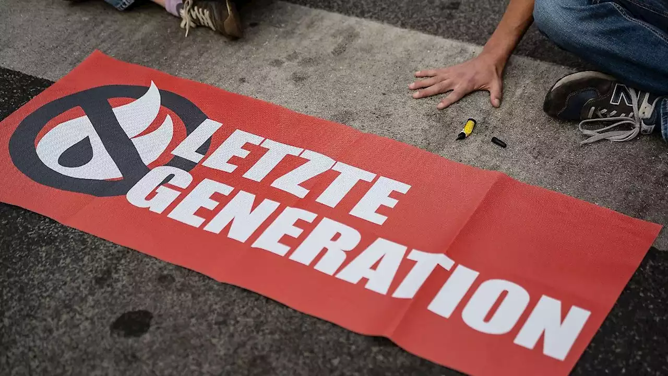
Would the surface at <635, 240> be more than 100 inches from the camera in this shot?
no

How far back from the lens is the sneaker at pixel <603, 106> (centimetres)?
200.2 centimetres

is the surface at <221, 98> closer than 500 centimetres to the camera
yes

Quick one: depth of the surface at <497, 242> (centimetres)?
178.9 centimetres

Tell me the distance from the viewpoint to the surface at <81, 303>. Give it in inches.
68.7 inches

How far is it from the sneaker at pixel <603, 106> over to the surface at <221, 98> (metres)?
0.759 metres

